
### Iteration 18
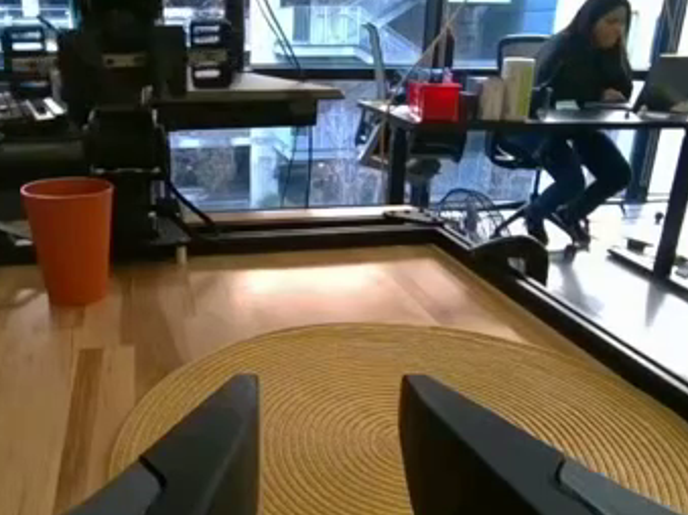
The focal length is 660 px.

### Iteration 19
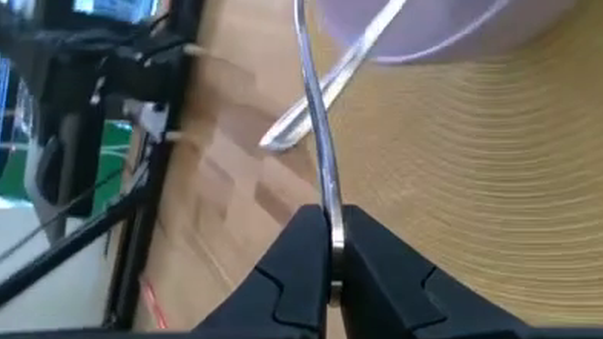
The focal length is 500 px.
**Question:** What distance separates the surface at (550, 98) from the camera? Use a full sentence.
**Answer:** In camera coordinates, the surface at (550, 98) has a depth of 0.215 m.

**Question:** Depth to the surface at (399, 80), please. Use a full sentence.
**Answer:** From the viewpoint of this photo, the surface at (399, 80) is 0.294 m away.

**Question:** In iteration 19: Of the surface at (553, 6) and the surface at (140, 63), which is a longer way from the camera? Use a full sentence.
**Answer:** Of the two, the surface at (553, 6) and the surface at (140, 63), the farther is the surface at (140, 63).

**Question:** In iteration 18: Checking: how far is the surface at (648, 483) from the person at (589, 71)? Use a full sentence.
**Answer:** The surface at (648, 483) and the person at (589, 71) are 3.090 m apart.

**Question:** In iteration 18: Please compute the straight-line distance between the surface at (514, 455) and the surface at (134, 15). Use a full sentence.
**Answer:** Measured point to point, the surface at (514, 455) and the surface at (134, 15) are 0.530 m apart.

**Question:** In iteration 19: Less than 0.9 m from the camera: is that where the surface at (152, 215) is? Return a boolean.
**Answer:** true

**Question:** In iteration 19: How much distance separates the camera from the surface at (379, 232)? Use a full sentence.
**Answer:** Measured from the camera, the surface at (379, 232) is 0.090 m away.

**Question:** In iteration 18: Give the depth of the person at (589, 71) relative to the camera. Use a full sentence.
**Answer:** The person at (589, 71) is at a depth of 3.161 m.

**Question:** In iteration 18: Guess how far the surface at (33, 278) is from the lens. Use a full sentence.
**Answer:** Looking through the camera, the surface at (33, 278) is about 0.640 m away.

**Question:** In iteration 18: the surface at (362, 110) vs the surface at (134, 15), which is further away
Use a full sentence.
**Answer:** Measured from the camera, the farther of the surface at (362, 110) and the surface at (134, 15) is the surface at (362, 110).

